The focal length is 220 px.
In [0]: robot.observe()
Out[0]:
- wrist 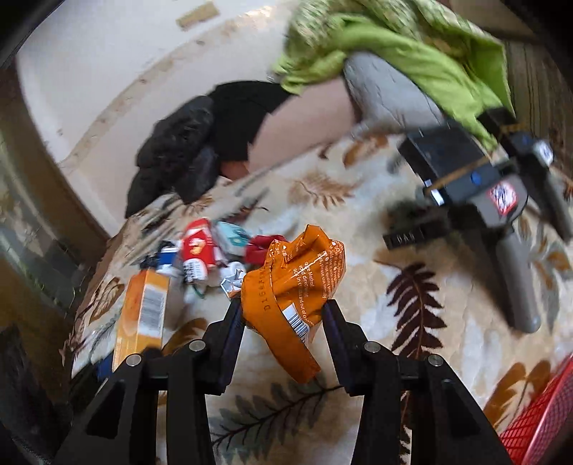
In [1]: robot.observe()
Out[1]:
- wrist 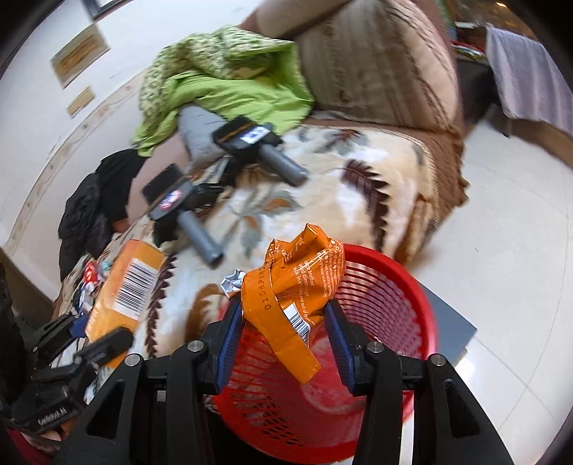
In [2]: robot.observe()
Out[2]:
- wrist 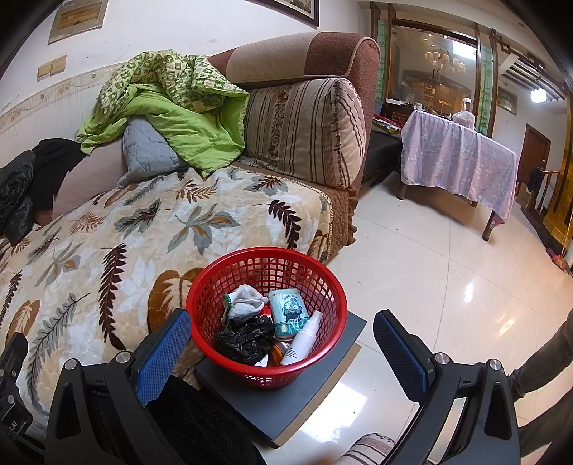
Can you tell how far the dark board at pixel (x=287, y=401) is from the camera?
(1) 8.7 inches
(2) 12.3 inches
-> 2
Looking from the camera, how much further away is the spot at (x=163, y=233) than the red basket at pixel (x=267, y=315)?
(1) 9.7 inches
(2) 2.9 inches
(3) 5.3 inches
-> 2
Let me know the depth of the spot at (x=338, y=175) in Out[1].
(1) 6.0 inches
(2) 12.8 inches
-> 2
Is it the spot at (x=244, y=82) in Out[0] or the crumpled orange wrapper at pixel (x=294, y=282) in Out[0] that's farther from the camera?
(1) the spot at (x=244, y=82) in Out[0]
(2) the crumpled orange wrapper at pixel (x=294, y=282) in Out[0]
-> 1
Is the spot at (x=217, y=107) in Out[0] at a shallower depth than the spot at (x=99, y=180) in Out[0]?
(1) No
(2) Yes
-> 2
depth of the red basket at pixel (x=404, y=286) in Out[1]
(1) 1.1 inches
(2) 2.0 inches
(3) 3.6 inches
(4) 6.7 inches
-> 4
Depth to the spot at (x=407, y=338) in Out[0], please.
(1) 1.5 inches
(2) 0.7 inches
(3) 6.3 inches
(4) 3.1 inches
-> 3
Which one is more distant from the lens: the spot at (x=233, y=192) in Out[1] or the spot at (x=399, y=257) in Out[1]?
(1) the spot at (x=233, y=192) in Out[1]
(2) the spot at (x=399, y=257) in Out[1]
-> 1
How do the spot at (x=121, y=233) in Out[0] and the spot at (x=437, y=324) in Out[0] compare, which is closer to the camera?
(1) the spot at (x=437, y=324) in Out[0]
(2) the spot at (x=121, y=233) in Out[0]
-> 1
